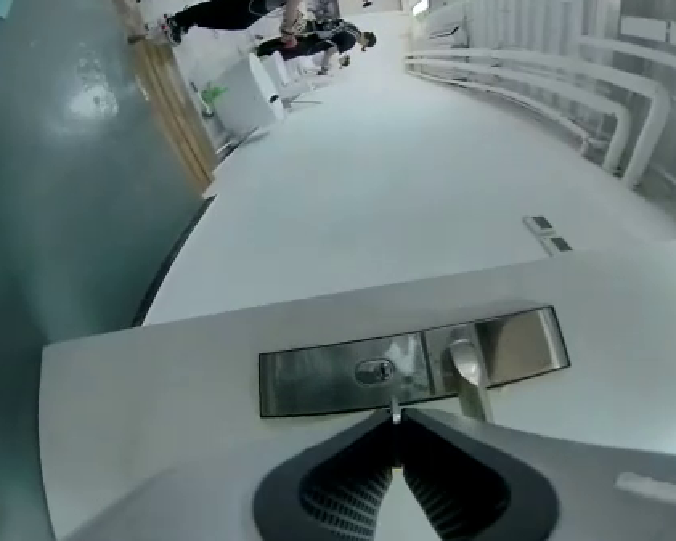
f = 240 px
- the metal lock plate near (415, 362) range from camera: 0.21m
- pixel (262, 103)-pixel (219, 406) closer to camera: pixel (219, 406)
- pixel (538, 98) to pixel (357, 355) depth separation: 1.00m
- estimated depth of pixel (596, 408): 0.14m
